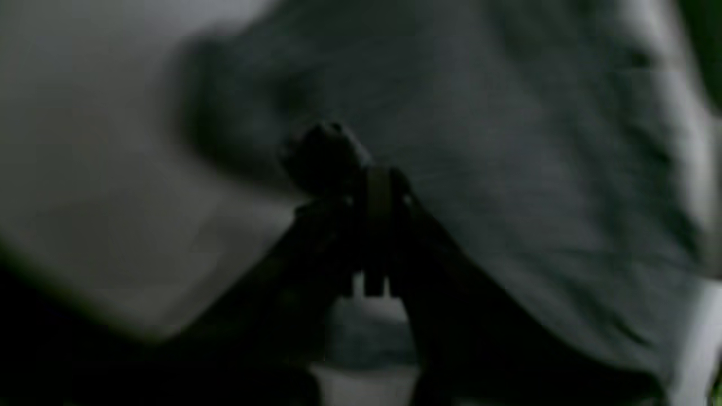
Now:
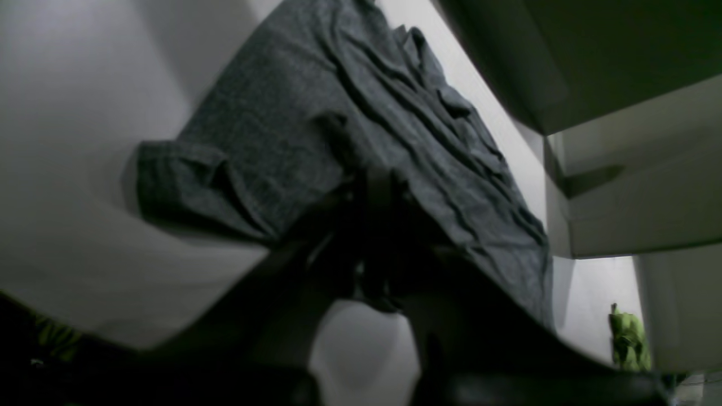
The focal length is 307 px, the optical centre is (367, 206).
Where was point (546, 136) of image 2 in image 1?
out of view
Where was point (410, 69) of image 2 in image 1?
out of view
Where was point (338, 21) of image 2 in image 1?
out of view
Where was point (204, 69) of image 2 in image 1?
out of view
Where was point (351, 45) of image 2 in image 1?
out of view
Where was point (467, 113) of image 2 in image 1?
[642, 64]
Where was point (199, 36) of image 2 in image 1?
out of view
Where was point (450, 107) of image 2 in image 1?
[620, 53]
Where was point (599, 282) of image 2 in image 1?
out of view
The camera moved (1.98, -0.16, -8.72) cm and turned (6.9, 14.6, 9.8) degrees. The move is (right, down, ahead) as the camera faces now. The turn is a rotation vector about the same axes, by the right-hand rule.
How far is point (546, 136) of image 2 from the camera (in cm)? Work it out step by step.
In image 1: out of view, so can't triangulate
Estimated depth: about 80.4 cm
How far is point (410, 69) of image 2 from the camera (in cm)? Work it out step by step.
In image 1: out of view, so can't triangulate
Estimated depth: about 44.5 cm
